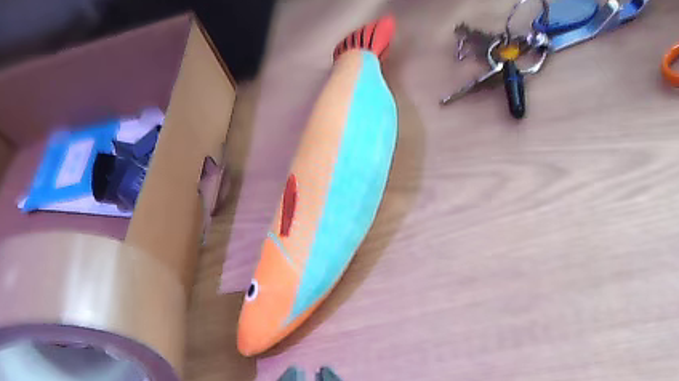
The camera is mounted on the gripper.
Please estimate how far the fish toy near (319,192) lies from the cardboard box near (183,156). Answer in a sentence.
The real-world distance between the fish toy and the cardboard box is approximately 11.1 cm.
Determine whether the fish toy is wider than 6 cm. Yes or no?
no
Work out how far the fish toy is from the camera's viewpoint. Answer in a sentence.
The depth at the fish toy is 35.3 cm.
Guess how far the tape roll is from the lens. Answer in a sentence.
Looking through the camera, the tape roll is about 30.3 cm away.
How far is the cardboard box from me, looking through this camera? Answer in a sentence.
Along the camera's viewing axis, the cardboard box is 42.8 cm out.
